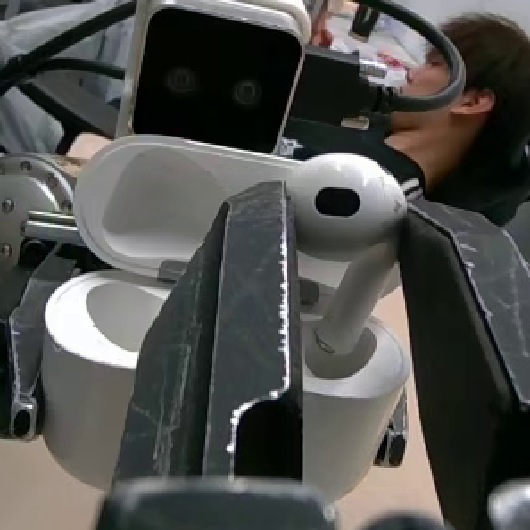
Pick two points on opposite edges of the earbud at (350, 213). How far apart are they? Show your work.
True size ~ 1.5 cm
Edge pixels: (339, 154), (358, 254)
Size in the image = sqrt((358 - 339)**2 + (254 - 154)**2) = 102 px
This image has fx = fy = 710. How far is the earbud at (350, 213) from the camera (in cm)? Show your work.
Depth = focal length * true size / size in the image = 710 * 1.5 / 102 = 10.4 cm
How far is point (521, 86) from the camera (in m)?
0.986
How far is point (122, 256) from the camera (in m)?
0.137
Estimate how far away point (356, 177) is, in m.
0.101
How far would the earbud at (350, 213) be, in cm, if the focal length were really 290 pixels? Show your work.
Depth = focal length * true size / size in the image = 290 * 1.5 / 102 = 4.3 cm
